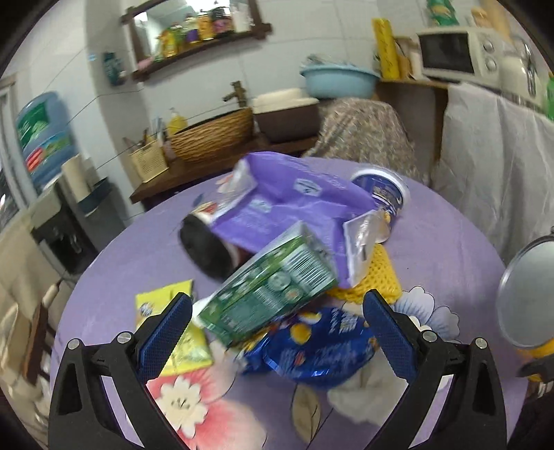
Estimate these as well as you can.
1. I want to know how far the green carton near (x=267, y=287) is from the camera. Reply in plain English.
The green carton near (x=267, y=287) has a depth from the camera of 13.9 centimetres.
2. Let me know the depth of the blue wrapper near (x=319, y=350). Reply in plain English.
The distance from the camera to the blue wrapper near (x=319, y=350) is 13.7 centimetres.
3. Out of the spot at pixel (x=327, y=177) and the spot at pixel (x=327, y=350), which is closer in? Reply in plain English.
For the spot at pixel (x=327, y=177) versus the spot at pixel (x=327, y=350), closer to the camera is the spot at pixel (x=327, y=350).
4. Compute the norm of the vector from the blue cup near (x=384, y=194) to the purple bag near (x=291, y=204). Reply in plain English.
distance from the blue cup near (x=384, y=194) to the purple bag near (x=291, y=204) is roughly 10.9 centimetres
